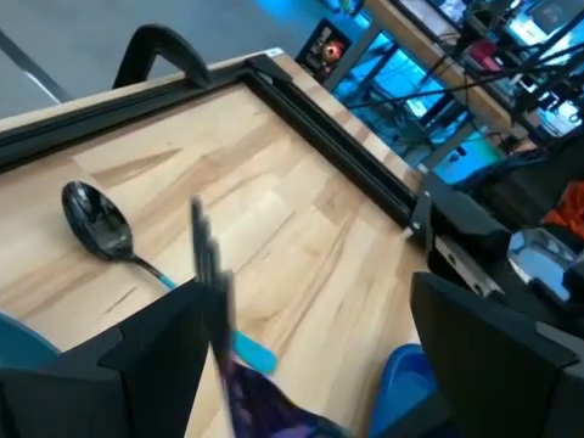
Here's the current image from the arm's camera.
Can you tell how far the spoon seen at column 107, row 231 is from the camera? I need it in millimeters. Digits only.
277
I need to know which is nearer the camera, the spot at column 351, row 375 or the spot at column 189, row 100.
spot at column 351, row 375
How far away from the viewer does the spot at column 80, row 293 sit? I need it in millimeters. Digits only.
255
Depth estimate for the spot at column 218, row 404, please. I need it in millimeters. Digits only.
264
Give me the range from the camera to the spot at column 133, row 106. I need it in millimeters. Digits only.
373
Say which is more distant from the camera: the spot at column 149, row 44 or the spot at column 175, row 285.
spot at column 149, row 44
